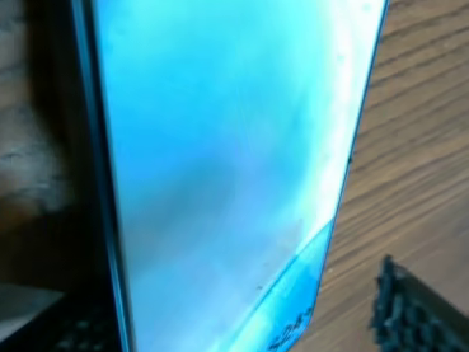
alignment move for the phone at column 223, row 9 in m? Digits only. Count right and down as positive. [-0.001, -0.063]
